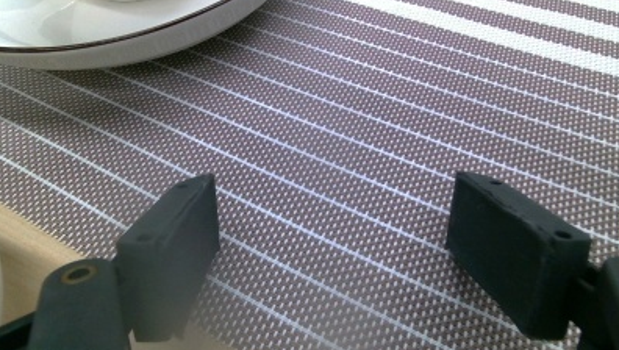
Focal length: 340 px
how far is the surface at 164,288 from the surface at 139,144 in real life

Around 78 millimetres.

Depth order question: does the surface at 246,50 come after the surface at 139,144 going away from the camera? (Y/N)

Y

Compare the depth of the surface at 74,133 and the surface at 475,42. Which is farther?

Looks like the surface at 475,42.

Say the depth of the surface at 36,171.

About 118 millimetres.

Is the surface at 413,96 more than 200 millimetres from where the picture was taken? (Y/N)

N

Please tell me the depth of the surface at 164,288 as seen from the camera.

That's 62 millimetres.

